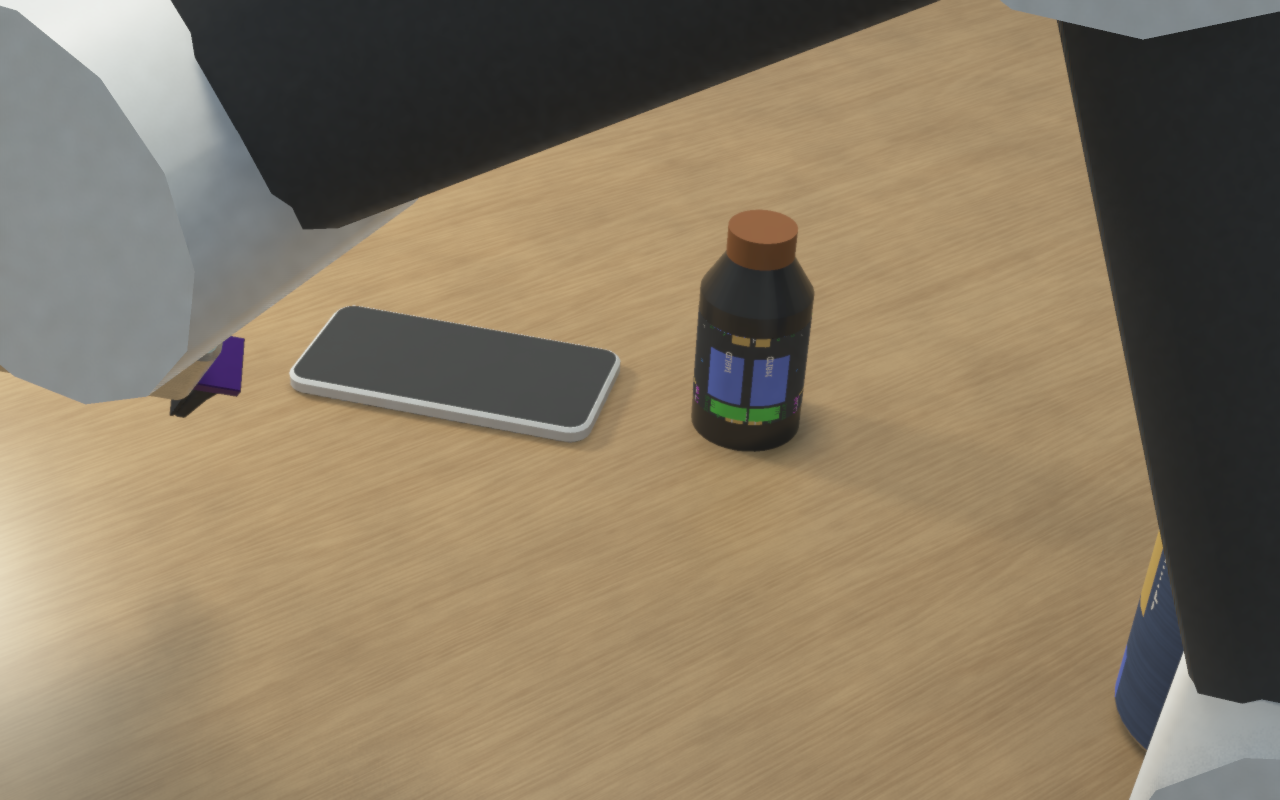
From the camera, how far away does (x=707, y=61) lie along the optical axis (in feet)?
1.172

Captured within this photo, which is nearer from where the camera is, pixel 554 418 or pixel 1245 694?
pixel 1245 694

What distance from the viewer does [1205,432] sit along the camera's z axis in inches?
13.87

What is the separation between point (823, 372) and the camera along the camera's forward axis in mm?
811

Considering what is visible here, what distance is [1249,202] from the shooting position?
319 mm

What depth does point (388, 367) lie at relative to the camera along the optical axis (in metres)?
0.784

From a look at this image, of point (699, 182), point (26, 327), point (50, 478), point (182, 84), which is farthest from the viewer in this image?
point (699, 182)

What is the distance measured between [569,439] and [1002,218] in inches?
12.94

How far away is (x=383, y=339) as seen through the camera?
80.4 centimetres

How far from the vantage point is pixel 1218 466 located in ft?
1.163

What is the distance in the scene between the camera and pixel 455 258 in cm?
88.6

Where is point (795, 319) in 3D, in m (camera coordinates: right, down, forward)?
(0.067, -0.035, 0.721)

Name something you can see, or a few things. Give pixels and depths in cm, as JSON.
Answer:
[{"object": "phone", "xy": [458, 373], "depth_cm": 78.3}]

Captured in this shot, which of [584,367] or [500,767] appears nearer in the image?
[500,767]

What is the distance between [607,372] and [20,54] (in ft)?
1.441

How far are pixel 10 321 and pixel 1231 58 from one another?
29.4 cm

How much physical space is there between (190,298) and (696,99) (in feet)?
2.324

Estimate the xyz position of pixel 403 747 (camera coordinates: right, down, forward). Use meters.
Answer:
(-0.085, 0.125, 0.601)
